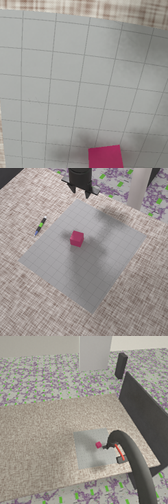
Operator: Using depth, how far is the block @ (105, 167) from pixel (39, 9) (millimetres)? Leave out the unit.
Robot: 176
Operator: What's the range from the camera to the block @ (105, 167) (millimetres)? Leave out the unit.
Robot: 263
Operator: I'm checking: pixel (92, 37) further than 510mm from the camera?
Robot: no
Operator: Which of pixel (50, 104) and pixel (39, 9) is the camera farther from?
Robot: pixel (50, 104)
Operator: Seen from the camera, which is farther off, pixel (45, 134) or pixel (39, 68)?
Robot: pixel (45, 134)
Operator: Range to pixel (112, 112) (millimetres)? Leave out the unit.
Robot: 265
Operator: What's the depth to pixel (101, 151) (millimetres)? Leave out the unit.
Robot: 284
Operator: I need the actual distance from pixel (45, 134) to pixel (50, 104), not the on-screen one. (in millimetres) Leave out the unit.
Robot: 42
